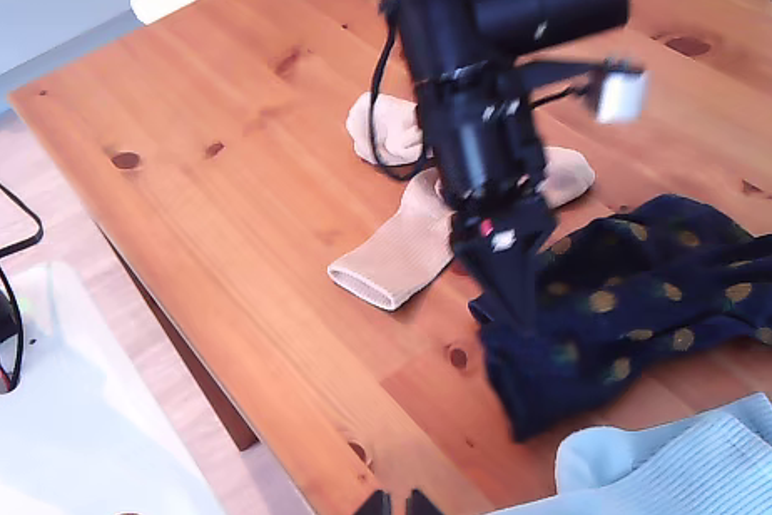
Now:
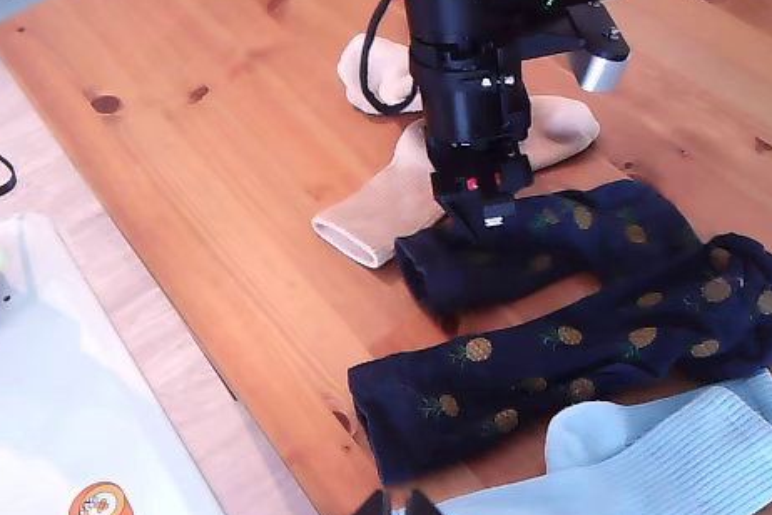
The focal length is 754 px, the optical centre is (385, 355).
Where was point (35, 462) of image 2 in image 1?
[62, 496]
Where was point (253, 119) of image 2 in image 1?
[266, 172]
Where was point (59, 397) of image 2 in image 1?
[84, 433]
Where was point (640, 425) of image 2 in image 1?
[645, 449]
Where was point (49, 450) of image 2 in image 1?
[74, 484]
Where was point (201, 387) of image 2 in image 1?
[207, 437]
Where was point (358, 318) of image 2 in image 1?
[370, 354]
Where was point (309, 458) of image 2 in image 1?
[327, 488]
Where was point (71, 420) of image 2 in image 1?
[95, 455]
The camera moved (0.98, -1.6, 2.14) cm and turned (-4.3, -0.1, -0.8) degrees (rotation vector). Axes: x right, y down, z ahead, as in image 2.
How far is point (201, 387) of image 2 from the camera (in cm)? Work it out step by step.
Same point in image 1: (207, 437)
Lens distortion: small
Corrected for the turn = (207, 437) rotated by (4.3, 0.1, 0.8) degrees = (209, 378)
Shift in y = 378 − 387 = -9 px, too small to triangulate
Depth ≈ 137.2 cm
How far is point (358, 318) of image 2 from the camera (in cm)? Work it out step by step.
Same point in image 1: (370, 354)
Lens distortion: small
Corrected for the turn = (370, 354) rotated by (4.3, 0.1, 0.8) degrees = (372, 297)
Shift in y = 297 − 318 = -21 px
Pixels from centre = 297 − 355 = -58 px
Depth = (focal length × move down − pixels from centre × move ahead) ÷ shift = (754 × (-1.6) − (-58) × 2.14) ÷ (-21) = (-1206.4 − (-124.12)) ÷ (-21) = -1082.28 ÷ (-21) = 51.5 cm
